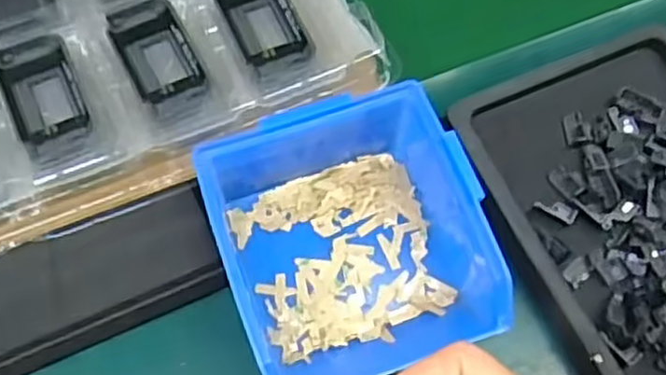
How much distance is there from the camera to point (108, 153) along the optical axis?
1.180 ft

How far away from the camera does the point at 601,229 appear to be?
39.1 cm

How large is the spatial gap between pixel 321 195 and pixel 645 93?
199 millimetres

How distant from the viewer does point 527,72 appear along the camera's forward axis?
434 mm

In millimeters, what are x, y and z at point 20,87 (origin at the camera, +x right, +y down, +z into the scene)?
(-161, -51, 382)

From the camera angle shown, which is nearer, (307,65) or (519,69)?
(307,65)

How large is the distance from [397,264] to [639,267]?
12.9 cm

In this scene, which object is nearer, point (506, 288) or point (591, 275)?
point (506, 288)

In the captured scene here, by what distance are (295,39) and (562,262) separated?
0.188 meters

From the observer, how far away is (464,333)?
0.360m

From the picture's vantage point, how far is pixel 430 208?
408mm

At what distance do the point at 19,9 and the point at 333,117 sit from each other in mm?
186

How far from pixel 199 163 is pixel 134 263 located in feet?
0.212

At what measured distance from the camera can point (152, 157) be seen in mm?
367

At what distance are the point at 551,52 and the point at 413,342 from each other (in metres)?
0.200

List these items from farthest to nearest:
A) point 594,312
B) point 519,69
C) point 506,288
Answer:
point 519,69 > point 594,312 > point 506,288

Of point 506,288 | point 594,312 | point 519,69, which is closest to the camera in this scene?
point 506,288

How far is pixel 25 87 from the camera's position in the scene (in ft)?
1.254

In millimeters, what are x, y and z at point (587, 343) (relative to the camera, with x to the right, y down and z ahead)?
(131, 80, 361)

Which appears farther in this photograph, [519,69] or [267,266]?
[519,69]

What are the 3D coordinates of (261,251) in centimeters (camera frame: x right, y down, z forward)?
(-3.9, 3.6, 39.6)

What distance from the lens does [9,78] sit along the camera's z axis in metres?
0.382

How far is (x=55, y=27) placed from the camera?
400 millimetres
